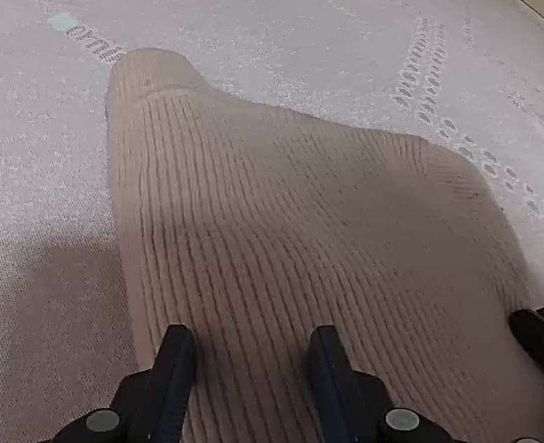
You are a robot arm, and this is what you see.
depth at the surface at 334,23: 17.1 inches
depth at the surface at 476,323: 6.8 inches
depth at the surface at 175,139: 7.7 inches
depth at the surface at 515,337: 7.1 inches
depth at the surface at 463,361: 6.2 inches
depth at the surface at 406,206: 8.2 inches
